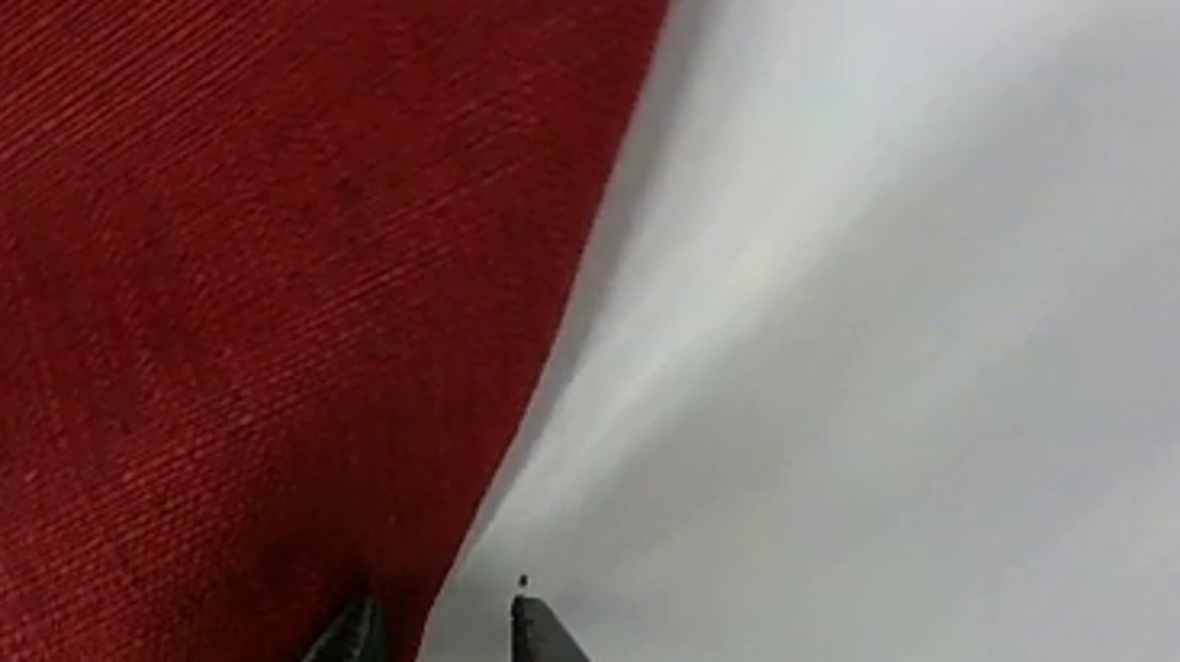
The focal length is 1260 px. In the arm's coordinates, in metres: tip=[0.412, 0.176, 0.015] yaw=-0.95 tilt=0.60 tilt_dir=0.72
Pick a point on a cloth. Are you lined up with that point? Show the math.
Cloth: at (30, 117)
Spot straight below the gripper: (442, 610)
Offset right in the picture ≈ -0.045 m
Offset up in the picture ≈ 0.058 m
Picture right, in the arm's axes = (cos(yaw), sin(yaw)) = (cos(-0.95), sin(-0.95)) = (0.582, -0.813)
Picture up, in the arm's axes = (-sin(yaw), cos(yaw)) = (0.813, 0.582)
Move = offset right × picture right + offset up × picture up = -0.045 × (0.582, -0.813) + 0.058 × (0.813, 0.582) = (0.021, 0.070) m
New position = tip + move = (0.412, 0.176) + (0.021, 0.070) = (0.433, 0.246) m
Distance to move = √(0.021² + 0.070²) = 0.073 m
Lined up (within 0.02 m)? 0.073 ≥ 0.02, so no
